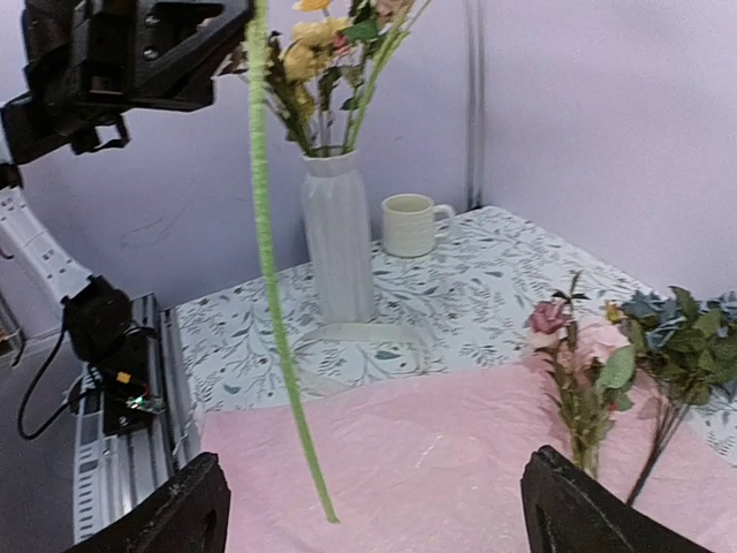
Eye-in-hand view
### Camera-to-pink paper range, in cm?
35.7 centimeters

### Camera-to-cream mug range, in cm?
66.9 centimeters

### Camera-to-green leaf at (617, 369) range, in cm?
35.6 centimeters

